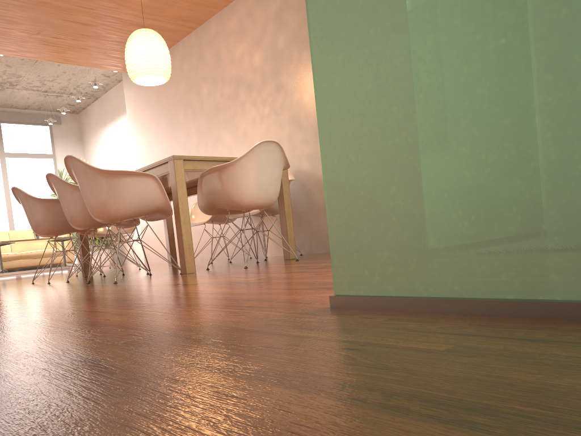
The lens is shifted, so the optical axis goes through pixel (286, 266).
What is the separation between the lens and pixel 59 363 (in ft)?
2.77

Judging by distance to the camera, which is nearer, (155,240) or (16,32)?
(16,32)

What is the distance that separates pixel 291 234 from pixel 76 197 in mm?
1676

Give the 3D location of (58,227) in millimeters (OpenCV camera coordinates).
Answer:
(-1997, -338, 4374)

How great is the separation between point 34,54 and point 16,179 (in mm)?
4718

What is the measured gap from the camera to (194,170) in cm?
351

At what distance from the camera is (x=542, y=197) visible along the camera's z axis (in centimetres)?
80

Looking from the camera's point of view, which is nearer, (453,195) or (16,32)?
(453,195)

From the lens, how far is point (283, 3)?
16.0 feet

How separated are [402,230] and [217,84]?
5351 mm

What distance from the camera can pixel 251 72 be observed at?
5348 millimetres

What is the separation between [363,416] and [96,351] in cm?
63

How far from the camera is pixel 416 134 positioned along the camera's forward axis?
0.95m

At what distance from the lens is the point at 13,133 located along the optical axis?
1024 cm

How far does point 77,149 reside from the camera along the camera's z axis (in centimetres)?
1107

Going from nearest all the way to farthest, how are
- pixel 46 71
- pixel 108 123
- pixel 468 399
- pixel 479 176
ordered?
pixel 468 399 < pixel 479 176 < pixel 46 71 < pixel 108 123

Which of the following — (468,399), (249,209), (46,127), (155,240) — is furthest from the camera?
(46,127)

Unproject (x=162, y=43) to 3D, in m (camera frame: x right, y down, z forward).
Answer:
(-1.13, -2.03, 4.56)

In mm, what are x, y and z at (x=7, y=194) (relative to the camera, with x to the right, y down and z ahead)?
(-5658, -1460, 10130)

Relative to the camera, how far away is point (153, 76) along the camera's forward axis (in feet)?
15.9

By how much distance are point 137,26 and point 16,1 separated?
4.15 feet

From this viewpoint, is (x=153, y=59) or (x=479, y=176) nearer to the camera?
(x=479, y=176)

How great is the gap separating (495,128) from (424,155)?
0.14 m
